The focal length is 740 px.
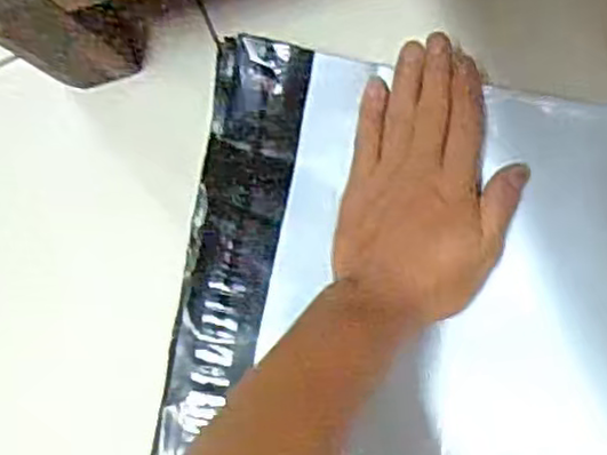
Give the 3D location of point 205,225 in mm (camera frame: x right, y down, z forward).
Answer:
(-54, 1, 466)

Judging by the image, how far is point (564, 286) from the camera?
1.367 ft

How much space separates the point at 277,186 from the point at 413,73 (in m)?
0.105

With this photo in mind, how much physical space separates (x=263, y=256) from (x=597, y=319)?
0.203 m

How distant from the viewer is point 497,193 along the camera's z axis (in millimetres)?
423

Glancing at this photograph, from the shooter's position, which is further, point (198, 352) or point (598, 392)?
point (198, 352)

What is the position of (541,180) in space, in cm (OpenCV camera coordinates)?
(13.8, -2.9, 42.1)

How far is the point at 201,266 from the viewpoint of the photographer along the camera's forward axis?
1.519 feet

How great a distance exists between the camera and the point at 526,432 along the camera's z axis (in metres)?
0.413

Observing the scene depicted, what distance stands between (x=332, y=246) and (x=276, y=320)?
5.5cm

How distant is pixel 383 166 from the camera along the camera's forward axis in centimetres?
45.1

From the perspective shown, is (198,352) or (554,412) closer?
(554,412)

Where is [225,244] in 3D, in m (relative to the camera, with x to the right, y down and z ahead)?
(-0.043, 0.011, 0.464)

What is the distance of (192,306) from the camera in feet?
1.509

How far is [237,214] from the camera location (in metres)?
0.465

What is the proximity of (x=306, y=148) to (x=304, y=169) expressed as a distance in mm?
13

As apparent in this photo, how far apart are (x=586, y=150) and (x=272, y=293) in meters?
0.203

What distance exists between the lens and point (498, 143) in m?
0.451

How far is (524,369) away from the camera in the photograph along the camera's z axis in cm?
41.8

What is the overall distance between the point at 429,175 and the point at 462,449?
16.4 cm
